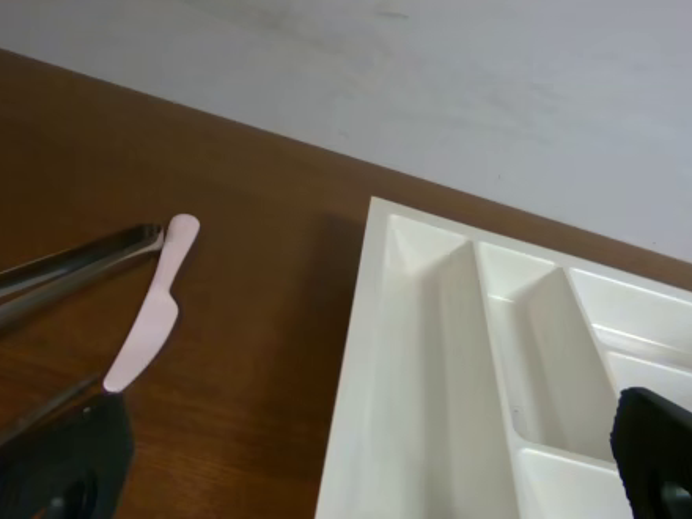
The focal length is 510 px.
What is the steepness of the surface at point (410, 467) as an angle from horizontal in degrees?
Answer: 2
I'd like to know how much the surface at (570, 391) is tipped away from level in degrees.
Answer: 71
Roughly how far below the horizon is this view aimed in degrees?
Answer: 34
